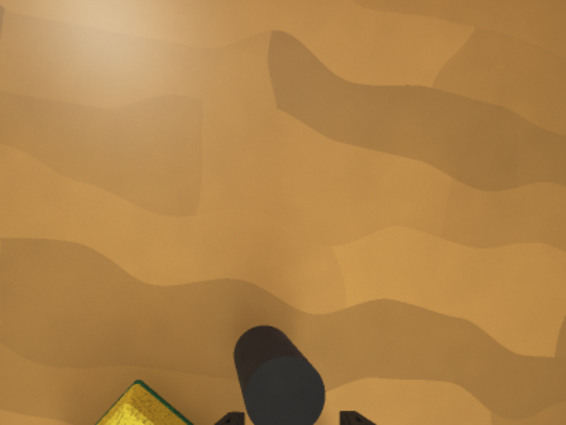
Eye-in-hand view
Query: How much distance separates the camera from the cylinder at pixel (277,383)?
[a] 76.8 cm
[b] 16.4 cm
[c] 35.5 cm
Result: b
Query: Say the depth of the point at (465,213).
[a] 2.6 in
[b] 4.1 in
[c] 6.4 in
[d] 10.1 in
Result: d
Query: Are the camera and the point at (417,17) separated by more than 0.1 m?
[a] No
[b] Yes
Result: b
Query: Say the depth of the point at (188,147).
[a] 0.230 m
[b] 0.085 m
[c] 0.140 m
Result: a
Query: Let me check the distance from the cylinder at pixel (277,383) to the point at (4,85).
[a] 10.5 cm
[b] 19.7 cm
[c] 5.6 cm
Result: b
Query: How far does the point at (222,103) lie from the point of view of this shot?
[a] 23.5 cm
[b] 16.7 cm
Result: a
